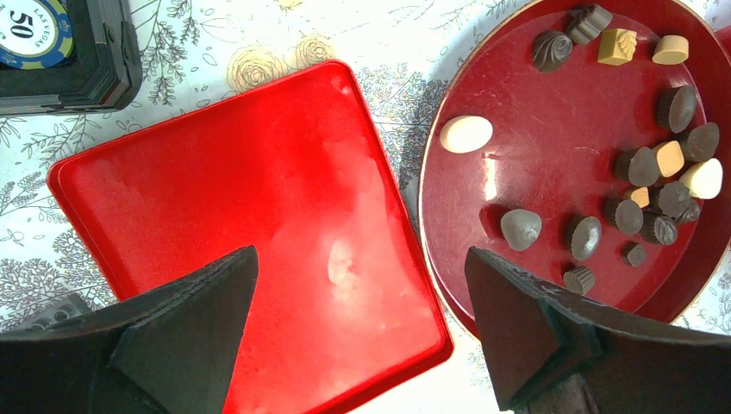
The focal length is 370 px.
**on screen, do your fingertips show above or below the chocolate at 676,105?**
Below.

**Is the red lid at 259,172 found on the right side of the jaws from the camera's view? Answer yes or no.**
No.

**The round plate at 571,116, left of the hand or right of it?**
Right.

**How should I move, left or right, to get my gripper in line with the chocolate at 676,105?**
Right.

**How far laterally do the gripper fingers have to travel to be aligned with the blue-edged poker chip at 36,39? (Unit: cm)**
Left: 15.6 centimetres.

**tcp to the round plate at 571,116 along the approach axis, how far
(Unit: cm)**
16.8 centimetres.

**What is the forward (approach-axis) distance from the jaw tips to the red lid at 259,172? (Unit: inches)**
4.0 inches.

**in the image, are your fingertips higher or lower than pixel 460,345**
Higher.

